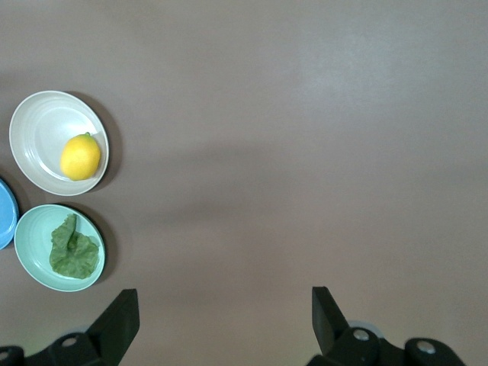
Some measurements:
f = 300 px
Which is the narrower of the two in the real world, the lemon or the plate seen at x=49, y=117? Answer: The lemon
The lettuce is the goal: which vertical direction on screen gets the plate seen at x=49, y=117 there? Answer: Down
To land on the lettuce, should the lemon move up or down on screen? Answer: Down
